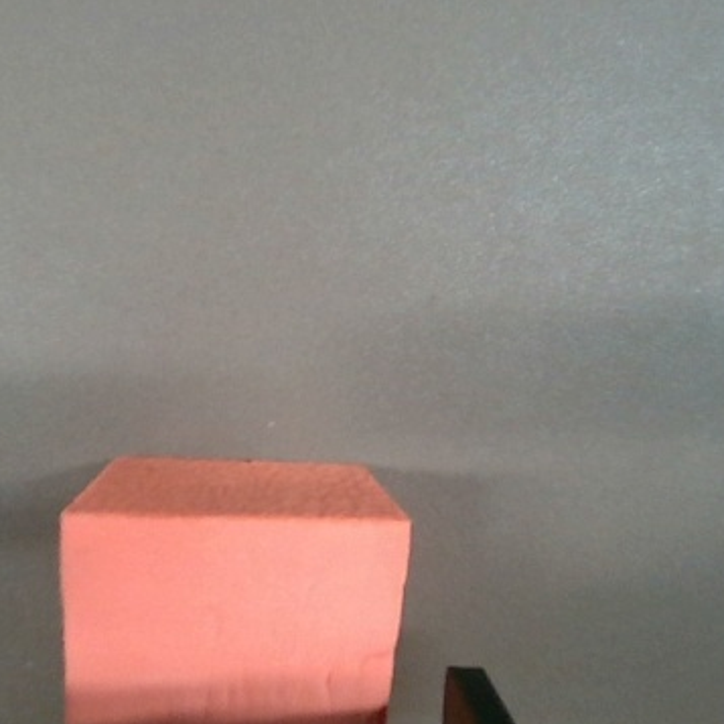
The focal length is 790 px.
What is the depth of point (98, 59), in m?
0.175
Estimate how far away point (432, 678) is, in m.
0.192
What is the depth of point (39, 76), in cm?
17.5
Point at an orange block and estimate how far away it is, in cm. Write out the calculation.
Pixel: (234, 587)
Endpoints: (65, 651), (391, 663)
Size in the image = √((391 − 65)² + (663 − 651)²) = 326 px
Physical size ≈ 5.5 cm
Distance = focal length × physical size / size in the image = 790 × 5.5 / 326 = 13.3 cm
